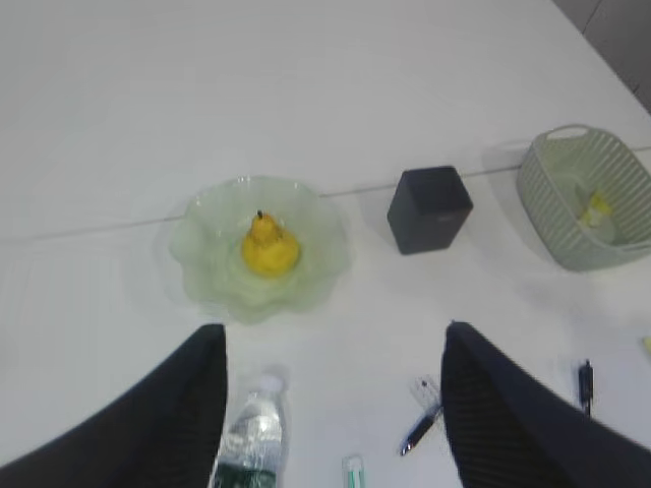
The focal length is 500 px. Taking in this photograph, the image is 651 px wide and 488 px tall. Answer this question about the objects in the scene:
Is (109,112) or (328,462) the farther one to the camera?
(109,112)

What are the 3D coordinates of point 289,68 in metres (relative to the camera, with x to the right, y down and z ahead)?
(-0.066, -0.284, 0.899)

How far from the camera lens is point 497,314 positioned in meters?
0.66

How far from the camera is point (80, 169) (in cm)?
72.6

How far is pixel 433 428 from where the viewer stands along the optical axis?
1.869 ft

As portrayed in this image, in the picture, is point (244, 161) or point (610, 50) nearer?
point (244, 161)

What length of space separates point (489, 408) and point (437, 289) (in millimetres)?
598

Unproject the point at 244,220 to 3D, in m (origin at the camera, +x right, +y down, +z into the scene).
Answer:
(-0.113, -0.009, 0.692)

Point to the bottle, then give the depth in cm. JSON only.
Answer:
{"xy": [249, 442], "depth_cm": 52.2}

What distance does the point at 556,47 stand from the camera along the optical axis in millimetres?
1014

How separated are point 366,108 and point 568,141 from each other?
322 millimetres

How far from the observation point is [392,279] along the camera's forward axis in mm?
675

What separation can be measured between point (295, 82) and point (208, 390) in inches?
32.68

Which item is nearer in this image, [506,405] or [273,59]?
[506,405]

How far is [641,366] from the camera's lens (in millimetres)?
640

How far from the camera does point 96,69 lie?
0.84 m

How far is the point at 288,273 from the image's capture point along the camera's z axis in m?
0.66

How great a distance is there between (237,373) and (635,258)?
0.54 meters
